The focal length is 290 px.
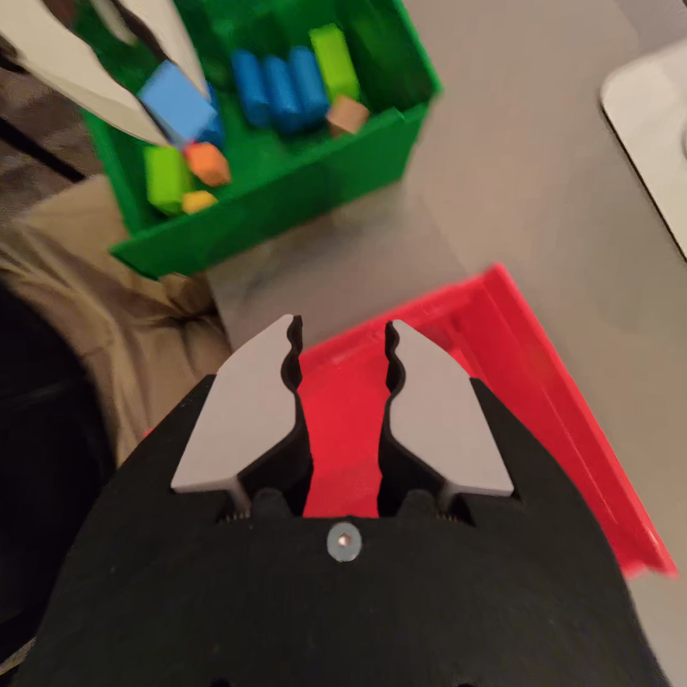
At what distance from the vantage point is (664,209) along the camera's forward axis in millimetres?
283

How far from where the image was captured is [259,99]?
0.296 metres

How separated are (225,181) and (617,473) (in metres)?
0.425

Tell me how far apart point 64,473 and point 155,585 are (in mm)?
325

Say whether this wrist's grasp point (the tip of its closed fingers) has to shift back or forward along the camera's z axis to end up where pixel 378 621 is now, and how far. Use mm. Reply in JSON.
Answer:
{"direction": "back", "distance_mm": 102}

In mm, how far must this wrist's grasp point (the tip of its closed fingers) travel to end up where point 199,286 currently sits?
322

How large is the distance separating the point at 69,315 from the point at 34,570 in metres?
0.238

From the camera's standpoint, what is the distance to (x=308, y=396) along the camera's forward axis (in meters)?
0.300

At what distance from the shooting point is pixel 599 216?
0.291 m

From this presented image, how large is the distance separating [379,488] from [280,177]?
0.290 m

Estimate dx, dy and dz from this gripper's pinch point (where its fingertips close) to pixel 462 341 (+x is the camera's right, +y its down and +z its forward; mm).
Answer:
(120, 8, 146)

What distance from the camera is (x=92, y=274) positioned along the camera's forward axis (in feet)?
1.092

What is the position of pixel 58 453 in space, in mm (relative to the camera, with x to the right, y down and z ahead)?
(-258, 99, 261)

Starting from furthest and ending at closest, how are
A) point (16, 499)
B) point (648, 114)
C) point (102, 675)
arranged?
point (648, 114) > point (16, 499) > point (102, 675)

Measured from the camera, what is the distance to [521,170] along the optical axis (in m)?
0.301

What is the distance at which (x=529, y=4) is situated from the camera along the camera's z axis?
31.3 centimetres

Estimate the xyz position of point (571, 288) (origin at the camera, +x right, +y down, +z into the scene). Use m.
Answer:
(0.228, -0.055, 0.288)

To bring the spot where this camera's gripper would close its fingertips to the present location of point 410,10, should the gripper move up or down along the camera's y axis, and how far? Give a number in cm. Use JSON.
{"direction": "up", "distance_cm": 36.5}

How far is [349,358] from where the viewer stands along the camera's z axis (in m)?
0.271

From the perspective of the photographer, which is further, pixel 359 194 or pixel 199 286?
pixel 199 286

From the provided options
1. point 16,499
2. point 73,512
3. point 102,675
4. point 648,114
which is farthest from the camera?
point 648,114

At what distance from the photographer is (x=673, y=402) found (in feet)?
0.891

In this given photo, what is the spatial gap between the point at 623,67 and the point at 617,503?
0.422 meters

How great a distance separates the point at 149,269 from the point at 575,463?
389mm

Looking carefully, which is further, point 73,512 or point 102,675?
point 73,512

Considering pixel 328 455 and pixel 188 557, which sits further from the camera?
pixel 328 455

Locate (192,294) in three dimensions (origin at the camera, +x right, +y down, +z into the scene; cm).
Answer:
(-20.5, -6.7, 39.1)
